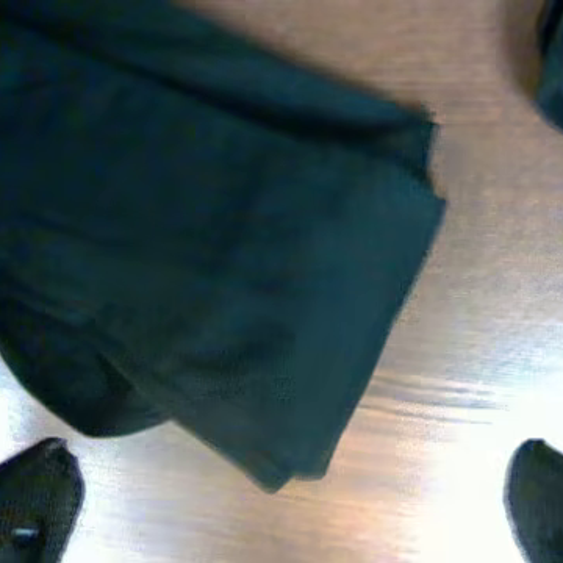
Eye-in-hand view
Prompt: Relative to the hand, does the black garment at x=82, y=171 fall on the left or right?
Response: left

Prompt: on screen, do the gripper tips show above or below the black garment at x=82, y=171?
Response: below

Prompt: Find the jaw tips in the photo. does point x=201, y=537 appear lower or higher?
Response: lower

